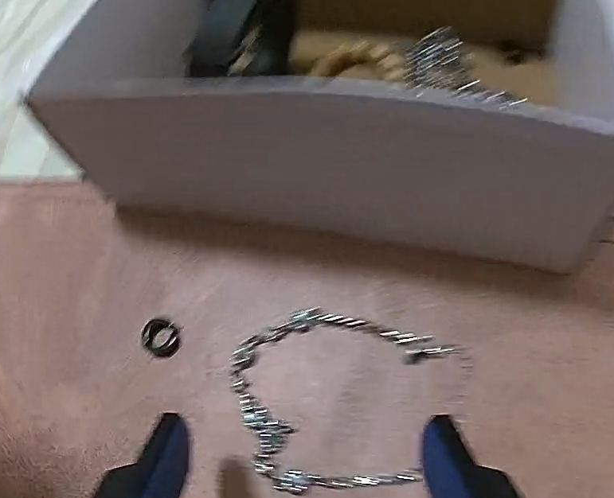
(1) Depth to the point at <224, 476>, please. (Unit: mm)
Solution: 139 mm
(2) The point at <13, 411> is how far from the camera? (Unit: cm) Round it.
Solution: 16 cm
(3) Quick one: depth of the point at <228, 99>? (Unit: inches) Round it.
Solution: 5 in
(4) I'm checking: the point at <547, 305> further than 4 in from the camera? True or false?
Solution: True
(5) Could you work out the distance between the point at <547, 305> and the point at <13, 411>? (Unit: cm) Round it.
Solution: 20 cm
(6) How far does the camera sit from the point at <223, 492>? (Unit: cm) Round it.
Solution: 14 cm
